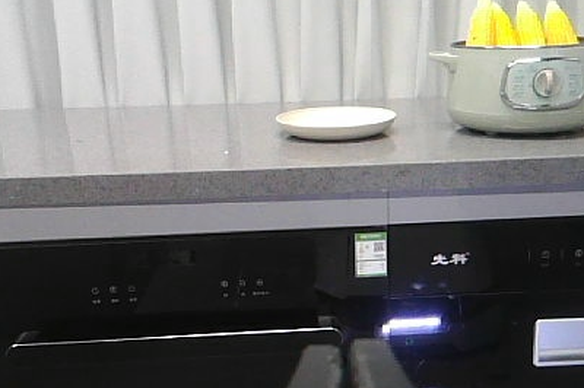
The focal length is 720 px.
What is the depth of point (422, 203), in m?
0.987
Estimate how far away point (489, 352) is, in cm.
106.1
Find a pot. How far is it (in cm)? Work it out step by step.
Position in the image: (507, 88)
Edges: (526, 47), (529, 132)
Span in the image = sqrt((529 - 526)^2 + (132 - 47)^2) = 85 px
Real span: about 12.1 cm
Distance from the camera = focal length * real span / span in the image = 720 * 12.1 / 85 = 102.5 cm
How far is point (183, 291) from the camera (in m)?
1.007
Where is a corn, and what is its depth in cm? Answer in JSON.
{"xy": [558, 28], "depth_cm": 117.3}
